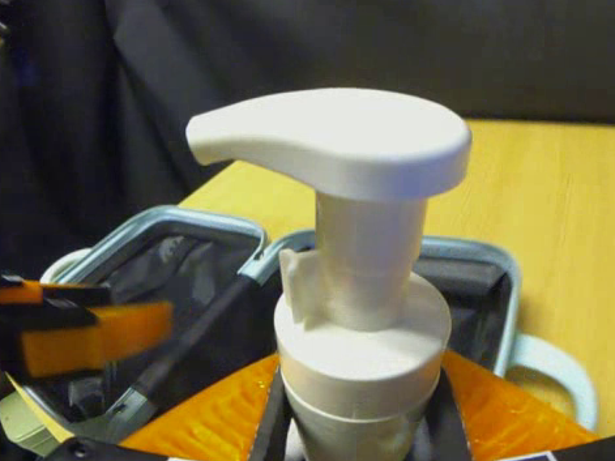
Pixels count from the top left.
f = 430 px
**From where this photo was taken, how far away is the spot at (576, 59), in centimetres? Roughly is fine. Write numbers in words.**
fifty centimetres

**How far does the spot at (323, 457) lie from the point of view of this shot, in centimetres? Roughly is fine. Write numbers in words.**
fourteen centimetres

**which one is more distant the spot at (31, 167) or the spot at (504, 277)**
the spot at (31, 167)

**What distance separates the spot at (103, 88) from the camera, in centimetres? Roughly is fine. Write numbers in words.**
eighty-one centimetres

